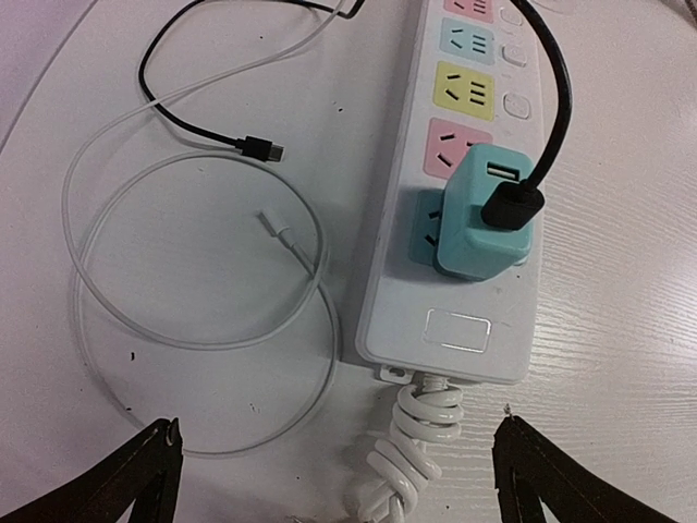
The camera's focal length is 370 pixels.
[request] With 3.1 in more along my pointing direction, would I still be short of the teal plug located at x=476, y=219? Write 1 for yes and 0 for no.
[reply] 0
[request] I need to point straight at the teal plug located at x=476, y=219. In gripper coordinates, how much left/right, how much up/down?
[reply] 1.7 in right, 2.0 in up
